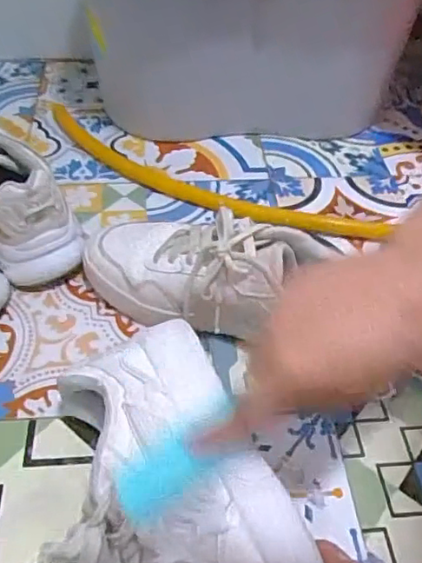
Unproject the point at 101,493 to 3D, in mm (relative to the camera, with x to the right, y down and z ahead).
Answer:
(-70, 135, 371)

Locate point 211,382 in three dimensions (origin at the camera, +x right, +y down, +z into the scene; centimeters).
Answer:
(0.0, 6.9, 39.6)

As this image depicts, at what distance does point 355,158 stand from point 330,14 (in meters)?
0.174

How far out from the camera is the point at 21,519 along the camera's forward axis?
419 mm

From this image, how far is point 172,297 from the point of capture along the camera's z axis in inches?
19.66

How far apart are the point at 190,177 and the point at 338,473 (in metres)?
0.374

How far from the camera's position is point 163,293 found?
19.70 inches

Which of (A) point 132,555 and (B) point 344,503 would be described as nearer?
(A) point 132,555

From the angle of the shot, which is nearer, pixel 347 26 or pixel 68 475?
pixel 68 475

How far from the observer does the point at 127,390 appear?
15.62 inches

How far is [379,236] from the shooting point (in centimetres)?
61.1

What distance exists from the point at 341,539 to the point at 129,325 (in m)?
0.249

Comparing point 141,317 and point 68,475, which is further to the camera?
point 141,317

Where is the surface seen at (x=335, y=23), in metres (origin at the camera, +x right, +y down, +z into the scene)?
(0.142, -0.295, 0.643)

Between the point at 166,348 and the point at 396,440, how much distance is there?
0.668 ft

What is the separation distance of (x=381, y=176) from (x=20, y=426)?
49.0cm

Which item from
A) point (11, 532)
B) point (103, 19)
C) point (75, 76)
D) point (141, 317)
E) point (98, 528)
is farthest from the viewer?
point (75, 76)

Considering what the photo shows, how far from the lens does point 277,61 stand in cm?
69.2

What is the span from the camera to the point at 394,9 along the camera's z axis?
0.639 meters

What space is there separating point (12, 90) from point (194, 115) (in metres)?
0.258

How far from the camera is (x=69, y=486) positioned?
17.21 inches

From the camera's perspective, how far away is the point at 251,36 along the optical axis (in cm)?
64.7

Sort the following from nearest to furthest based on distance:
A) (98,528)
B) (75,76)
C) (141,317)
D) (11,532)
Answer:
(98,528) → (11,532) → (141,317) → (75,76)
